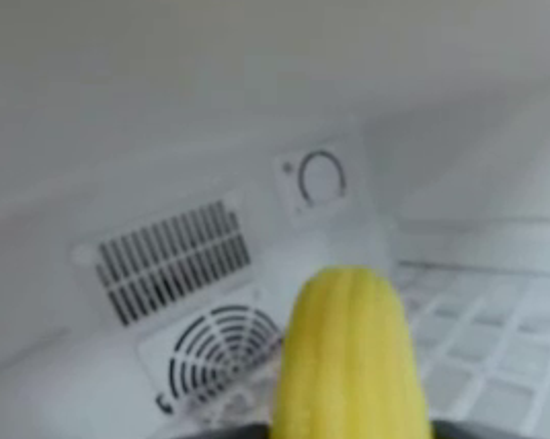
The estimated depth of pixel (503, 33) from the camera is 3.6 inches.
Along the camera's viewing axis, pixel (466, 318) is 6.1 inches out.
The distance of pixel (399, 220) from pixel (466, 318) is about 4.4 inches.
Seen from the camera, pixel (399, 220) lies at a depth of 9.7 inches.
